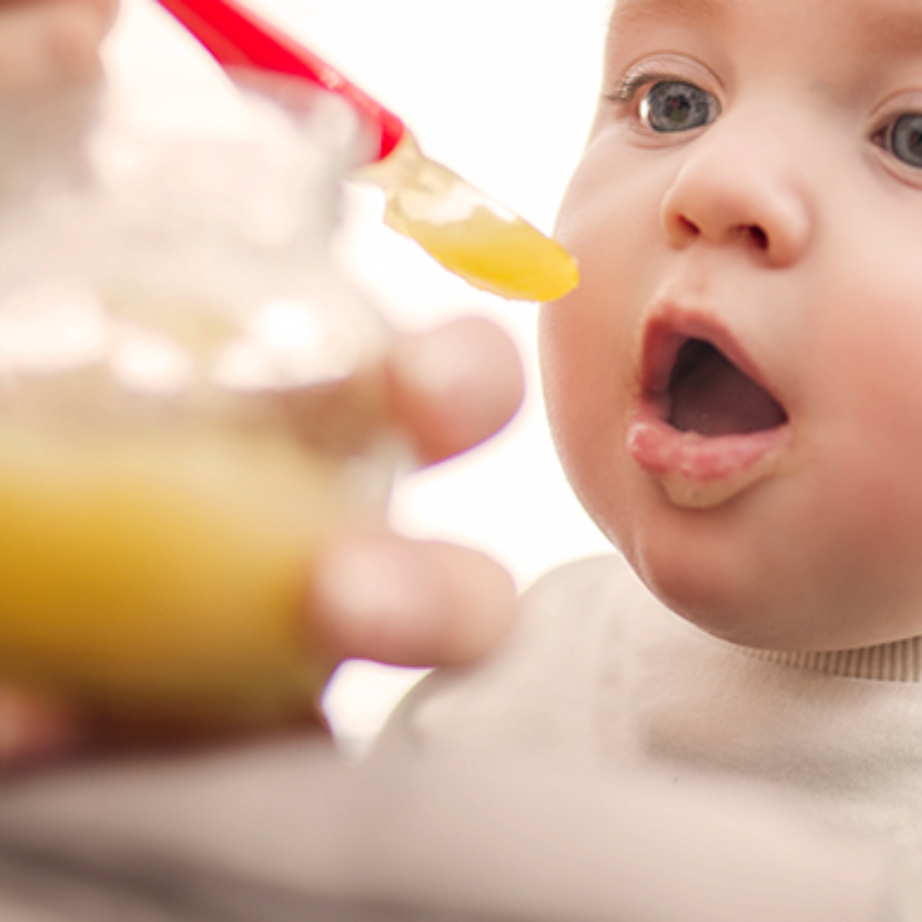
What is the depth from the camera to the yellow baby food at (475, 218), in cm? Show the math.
Edge pixels: (376, 162), (558, 298)
Physical span across the view ~ 2.8 cm
Apparent span = sqrt((558 - 376)**2 + (298 - 162)**2) = 227 px
Focal length ~ 3340 px
Depth = focal length * physical span / apparent span = 3340 * 2.8 / 227 = 41.2 cm
